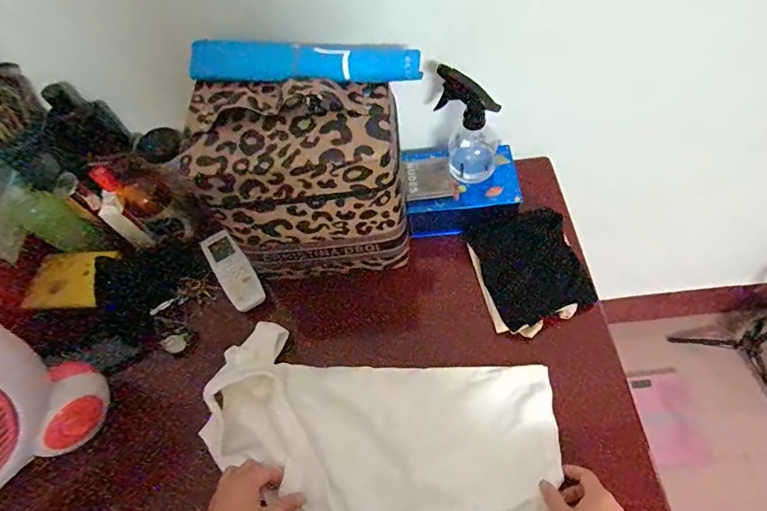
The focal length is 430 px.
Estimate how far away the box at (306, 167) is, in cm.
57.9
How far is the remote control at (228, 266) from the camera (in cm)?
67.0
